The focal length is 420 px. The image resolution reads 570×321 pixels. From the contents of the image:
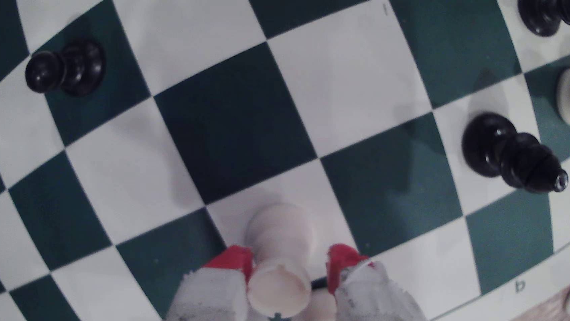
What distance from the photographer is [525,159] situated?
8.2cm

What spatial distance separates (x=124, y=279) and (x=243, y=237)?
0.150ft

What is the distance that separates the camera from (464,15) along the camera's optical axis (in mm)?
104

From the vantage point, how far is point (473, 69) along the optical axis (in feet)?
0.355

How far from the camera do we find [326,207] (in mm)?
119

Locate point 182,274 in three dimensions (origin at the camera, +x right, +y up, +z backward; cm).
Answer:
(-3.3, -3.6, -12.5)

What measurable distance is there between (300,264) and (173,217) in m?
0.045

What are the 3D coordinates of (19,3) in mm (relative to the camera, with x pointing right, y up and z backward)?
(-93, 56, -102)

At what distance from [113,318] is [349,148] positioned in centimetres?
10.3

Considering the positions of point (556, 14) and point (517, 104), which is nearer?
point (556, 14)

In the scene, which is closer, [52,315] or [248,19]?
[248,19]

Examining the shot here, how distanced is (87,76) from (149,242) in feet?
0.181

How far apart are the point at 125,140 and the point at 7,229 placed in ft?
0.226

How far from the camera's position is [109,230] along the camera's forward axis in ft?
0.398

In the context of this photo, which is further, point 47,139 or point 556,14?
point 47,139

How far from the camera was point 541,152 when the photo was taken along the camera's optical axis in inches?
3.14

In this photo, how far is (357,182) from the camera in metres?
0.117

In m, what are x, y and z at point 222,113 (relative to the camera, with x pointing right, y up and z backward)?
(-0.017, 0.013, -0.112)

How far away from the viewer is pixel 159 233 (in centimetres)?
12.1

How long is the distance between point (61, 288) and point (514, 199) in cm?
16.6

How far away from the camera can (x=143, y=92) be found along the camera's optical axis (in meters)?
0.111
